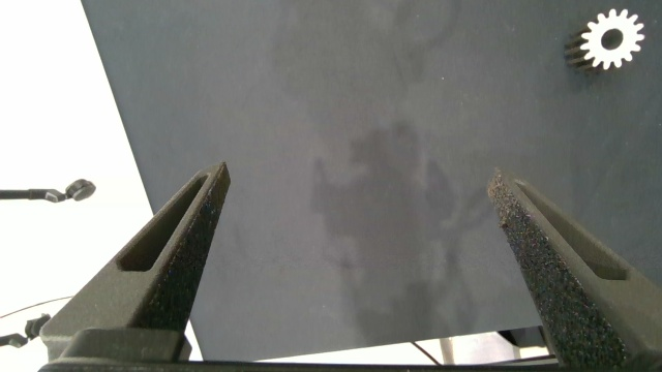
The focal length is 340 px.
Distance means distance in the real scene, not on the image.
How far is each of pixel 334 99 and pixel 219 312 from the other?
26.7cm

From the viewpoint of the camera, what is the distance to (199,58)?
326 millimetres

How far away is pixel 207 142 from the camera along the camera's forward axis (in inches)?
13.45

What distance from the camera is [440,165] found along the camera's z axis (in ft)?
1.023

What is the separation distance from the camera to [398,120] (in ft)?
1.017

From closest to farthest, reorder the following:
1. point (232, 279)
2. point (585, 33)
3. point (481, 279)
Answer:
1. point (585, 33)
2. point (481, 279)
3. point (232, 279)

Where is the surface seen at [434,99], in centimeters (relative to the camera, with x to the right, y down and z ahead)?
(9.4, -7.7, 30.2)

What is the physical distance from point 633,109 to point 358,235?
25.9 centimetres

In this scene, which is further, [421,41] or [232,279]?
[232,279]

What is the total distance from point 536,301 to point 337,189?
0.244 m

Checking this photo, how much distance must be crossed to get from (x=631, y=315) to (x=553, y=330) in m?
0.021

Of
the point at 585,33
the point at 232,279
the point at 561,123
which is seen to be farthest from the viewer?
the point at 232,279

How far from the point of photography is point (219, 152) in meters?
0.342

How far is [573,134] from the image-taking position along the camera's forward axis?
28.9 centimetres

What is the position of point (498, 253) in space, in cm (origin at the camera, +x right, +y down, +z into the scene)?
(15.9, 6.5, 31.8)

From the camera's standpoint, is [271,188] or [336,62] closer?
[336,62]

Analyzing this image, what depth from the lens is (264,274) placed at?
361 millimetres

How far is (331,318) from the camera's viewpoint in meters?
0.359

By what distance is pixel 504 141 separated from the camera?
0.299 m

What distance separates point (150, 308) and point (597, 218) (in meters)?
0.359

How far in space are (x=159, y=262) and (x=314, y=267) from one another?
28.2 centimetres

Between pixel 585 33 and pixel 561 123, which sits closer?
pixel 585 33

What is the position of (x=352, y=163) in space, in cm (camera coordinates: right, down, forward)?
(2.1, -2.1, 32.5)
